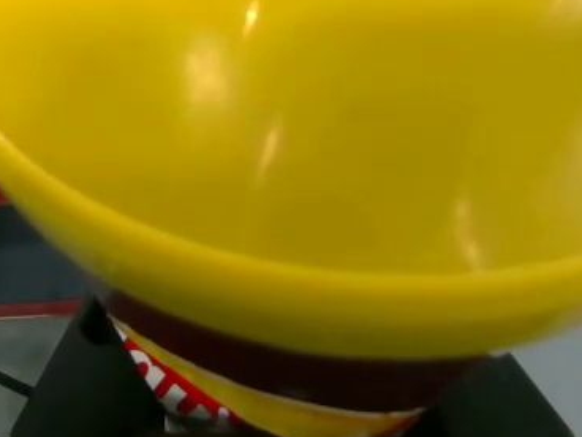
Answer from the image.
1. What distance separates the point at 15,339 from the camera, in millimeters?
Maybe 1010 mm.
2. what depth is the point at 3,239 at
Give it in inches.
40.2 in.
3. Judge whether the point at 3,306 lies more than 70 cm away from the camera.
Yep
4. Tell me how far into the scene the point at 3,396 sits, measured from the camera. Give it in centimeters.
That's 95.6 cm.
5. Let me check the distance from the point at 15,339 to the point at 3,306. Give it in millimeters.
Best guess: 85 mm.
